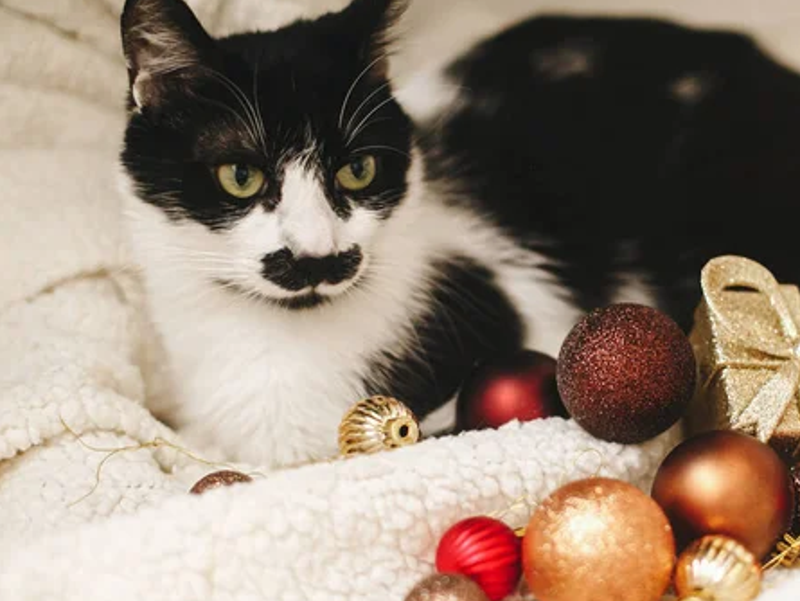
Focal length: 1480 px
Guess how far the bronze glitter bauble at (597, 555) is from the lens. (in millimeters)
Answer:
481 millimeters
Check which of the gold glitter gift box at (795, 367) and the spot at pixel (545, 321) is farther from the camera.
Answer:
the spot at pixel (545, 321)
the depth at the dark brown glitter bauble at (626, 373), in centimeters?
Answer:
52.5 centimeters
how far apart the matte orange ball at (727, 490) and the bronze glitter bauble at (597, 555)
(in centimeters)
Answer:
5.4 centimeters
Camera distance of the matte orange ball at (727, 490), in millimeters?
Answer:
504 millimeters
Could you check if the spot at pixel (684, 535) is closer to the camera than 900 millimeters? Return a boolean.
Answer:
true
